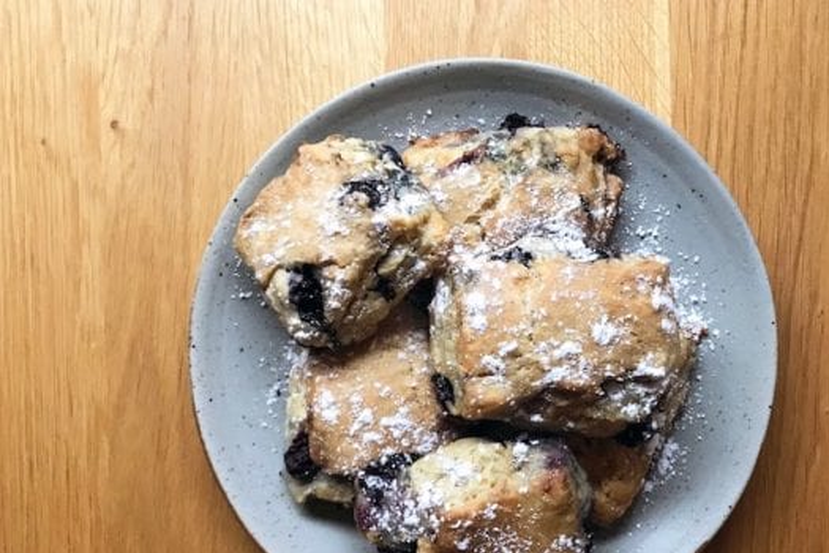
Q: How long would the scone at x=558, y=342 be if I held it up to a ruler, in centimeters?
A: 9.2
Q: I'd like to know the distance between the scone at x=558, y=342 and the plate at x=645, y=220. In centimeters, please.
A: 8.4
